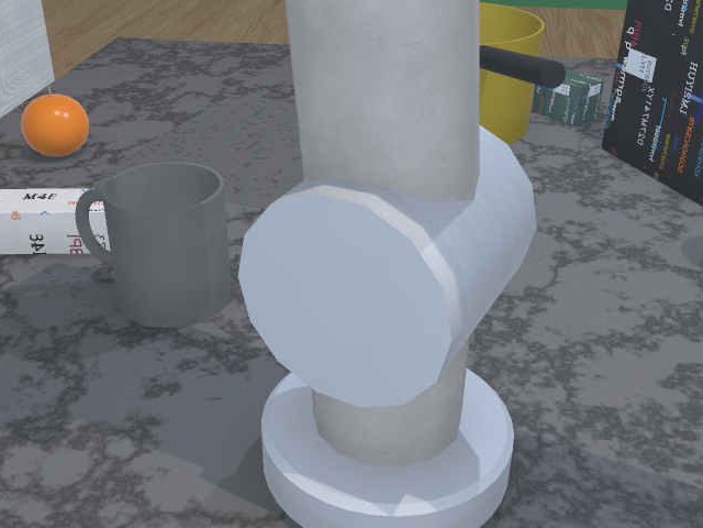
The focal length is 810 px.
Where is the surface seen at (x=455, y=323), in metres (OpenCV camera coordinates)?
(0.043, 0.025, 0.339)

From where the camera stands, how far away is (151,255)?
0.554 meters

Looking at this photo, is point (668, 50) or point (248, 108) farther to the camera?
point (248, 108)

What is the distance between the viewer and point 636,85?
82.0cm

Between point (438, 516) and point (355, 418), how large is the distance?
0.062 metres

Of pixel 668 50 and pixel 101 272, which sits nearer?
pixel 101 272

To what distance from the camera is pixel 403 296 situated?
1.110ft

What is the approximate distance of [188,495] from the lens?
44.6 cm

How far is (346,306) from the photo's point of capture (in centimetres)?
35.6

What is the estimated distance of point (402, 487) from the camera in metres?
0.407

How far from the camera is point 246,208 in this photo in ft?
2.467

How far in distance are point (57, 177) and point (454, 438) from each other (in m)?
0.539

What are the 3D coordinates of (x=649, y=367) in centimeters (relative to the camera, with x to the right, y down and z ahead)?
(20.0, 7.0, 55.4)

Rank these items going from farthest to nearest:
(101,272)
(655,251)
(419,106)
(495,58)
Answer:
1. (495,58)
2. (655,251)
3. (101,272)
4. (419,106)

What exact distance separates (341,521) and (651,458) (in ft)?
0.639

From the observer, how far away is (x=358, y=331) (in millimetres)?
359

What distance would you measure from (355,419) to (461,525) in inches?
2.99

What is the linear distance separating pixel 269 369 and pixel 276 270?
7.56 inches

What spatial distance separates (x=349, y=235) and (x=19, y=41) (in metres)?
1.055

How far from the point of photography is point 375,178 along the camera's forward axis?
0.342 meters

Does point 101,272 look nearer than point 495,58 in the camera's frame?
Yes

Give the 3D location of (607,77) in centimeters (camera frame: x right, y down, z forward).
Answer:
(34.3, -24.9, 110.5)

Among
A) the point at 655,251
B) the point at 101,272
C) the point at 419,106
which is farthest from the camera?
the point at 655,251
